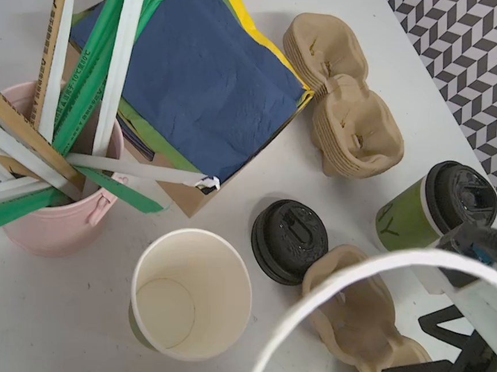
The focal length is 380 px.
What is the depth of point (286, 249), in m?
0.418
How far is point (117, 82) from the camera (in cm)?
27.5
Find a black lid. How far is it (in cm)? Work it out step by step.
Location: (288, 239)
Opposite edges: (262, 269), (312, 209)
Size in the image = √((312 - 262)² + (269 - 209)²) = 78 px
Actual size ≈ 8.7 cm
Distance from the camera = focal length · actual size / size in the image = 380 · 8.7 / 78 = 42.4 cm
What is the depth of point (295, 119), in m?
0.534
